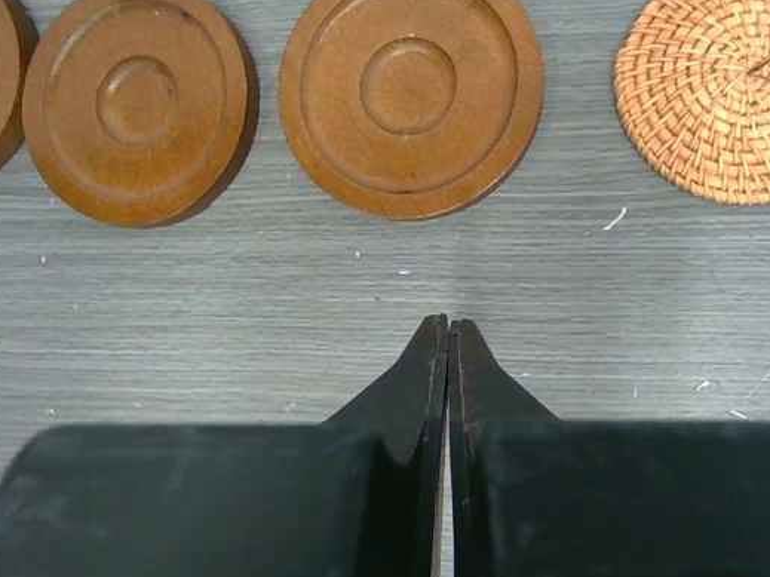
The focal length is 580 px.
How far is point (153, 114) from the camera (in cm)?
25.7
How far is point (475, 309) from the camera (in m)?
0.238
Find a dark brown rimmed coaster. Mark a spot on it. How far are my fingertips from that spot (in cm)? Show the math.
Where the fingertips would meet: pixel (447, 331), depth: about 14.9 cm
Dark brown rimmed coaster: pixel (140, 98), depth: about 25.8 cm
Forward = object depth - fingertip depth = 25.8 - 14.9 = 10.9 cm
Right of the fingertips: about -13.9 cm
Down from the fingertips: about -9.1 cm
Straight-line distance = sqrt(forward^2 + right^2 + down^2) = sqrt(10.9^2 + (-13.9)^2 + (-9.1)^2) = 19.9 cm
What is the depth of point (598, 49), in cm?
23.3
